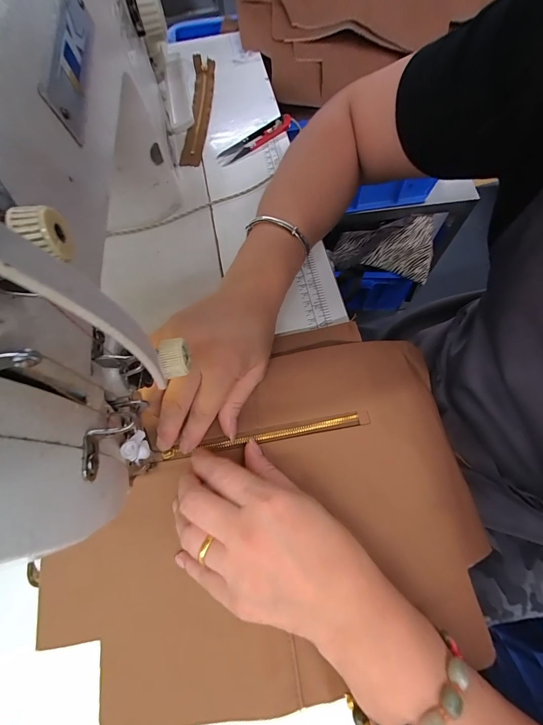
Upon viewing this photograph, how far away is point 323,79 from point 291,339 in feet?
1.547

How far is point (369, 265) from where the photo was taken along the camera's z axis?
778mm

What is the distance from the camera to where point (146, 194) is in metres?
0.326

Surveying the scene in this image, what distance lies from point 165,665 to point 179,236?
37.7cm

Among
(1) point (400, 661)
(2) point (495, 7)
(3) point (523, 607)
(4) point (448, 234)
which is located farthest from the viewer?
(4) point (448, 234)

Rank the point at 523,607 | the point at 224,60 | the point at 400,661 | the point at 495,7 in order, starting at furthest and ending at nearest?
the point at 224,60, the point at 523,607, the point at 495,7, the point at 400,661

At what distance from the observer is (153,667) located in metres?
0.219

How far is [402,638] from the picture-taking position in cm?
17.8

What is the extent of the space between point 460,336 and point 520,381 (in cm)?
16.7

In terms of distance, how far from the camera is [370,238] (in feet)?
2.758

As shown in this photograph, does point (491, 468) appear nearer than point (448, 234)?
Yes

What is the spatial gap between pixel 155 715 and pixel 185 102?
563 mm

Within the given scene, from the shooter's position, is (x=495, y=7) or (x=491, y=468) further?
(x=491, y=468)

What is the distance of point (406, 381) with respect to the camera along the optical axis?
0.286 metres

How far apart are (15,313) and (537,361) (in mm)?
320

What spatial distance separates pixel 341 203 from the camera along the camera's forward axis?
1.042 ft

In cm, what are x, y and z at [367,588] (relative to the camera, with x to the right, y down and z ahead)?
(5.7, 13.2, 18.7)

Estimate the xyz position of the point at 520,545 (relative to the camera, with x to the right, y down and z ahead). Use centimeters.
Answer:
(25.0, 18.3, 31.9)

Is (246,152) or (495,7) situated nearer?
(495,7)

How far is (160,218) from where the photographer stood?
0.354 m

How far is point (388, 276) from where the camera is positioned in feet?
2.609

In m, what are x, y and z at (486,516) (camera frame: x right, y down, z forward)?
(0.220, 0.158, 0.327)

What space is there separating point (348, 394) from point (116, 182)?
0.295 meters
